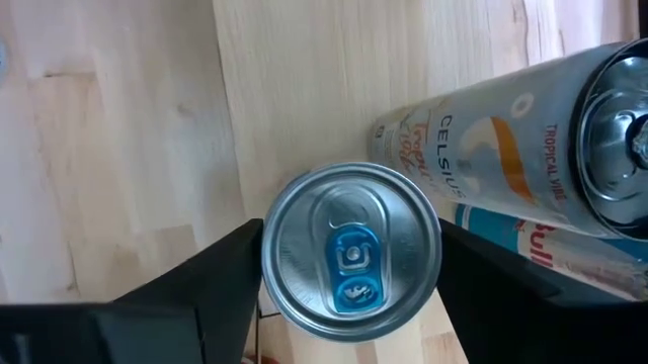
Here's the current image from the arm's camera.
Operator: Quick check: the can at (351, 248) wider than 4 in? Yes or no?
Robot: No
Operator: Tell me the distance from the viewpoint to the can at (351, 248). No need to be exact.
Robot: About 0.09 m
